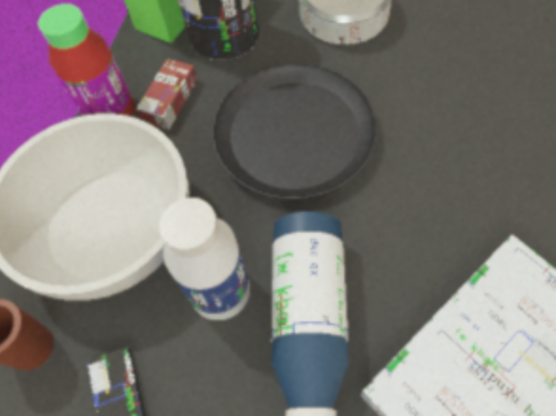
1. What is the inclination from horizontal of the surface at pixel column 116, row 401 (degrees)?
0 deg
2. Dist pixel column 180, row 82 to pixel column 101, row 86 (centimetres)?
6.9 cm
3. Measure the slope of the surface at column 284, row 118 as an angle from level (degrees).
0 deg
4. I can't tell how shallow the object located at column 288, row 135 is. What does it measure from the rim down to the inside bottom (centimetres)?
1.0 cm
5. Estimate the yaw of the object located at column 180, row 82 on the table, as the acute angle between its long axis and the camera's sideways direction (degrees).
69 deg
